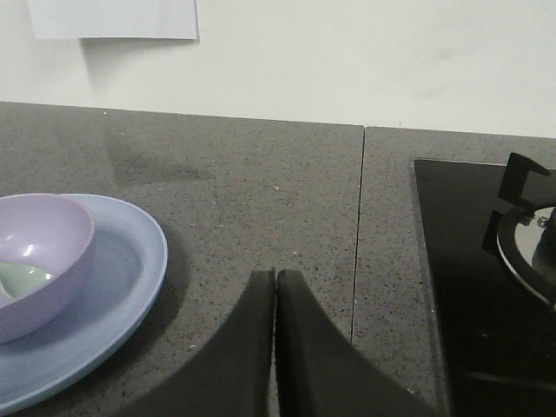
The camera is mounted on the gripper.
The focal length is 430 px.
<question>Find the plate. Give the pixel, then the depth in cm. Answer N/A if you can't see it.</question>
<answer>(131,261), 34.8 cm</answer>
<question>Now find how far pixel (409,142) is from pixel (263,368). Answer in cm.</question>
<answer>53.9</answer>
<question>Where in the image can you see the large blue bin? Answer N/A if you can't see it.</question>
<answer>N/A</answer>
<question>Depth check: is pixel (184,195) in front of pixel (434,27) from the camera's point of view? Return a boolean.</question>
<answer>True</answer>
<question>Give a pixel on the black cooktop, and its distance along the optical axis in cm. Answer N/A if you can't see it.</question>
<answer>(469,296), 32.2 cm</answer>
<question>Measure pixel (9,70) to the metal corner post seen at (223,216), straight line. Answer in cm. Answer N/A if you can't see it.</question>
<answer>N/A</answer>
